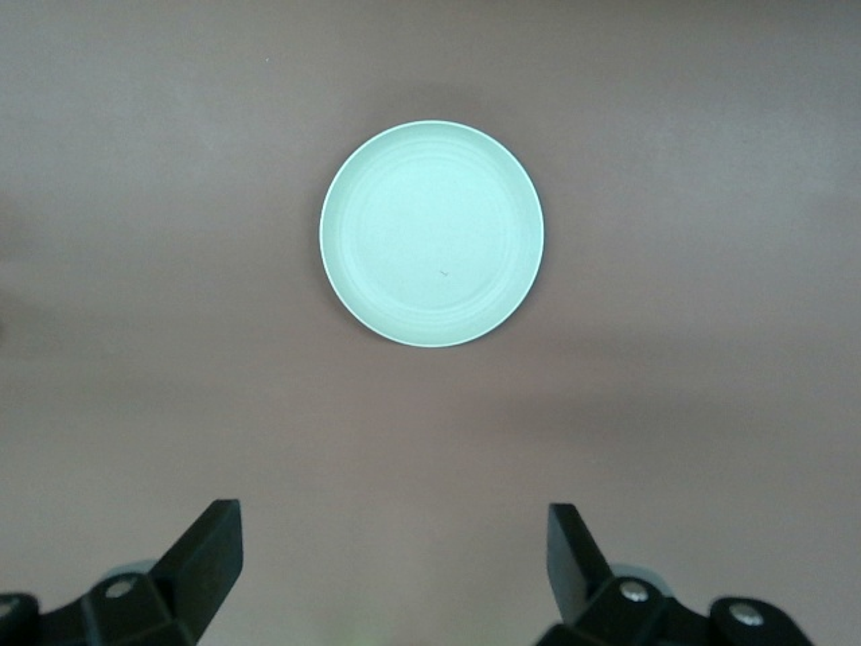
Is the width of the plate at 432,222 above 100 millimeters?
Answer: yes
Tell me how far into the scene the plate at 432,222 sits, measured from the camera. Roughly is fine.
Answer: It's 540 millimeters away.
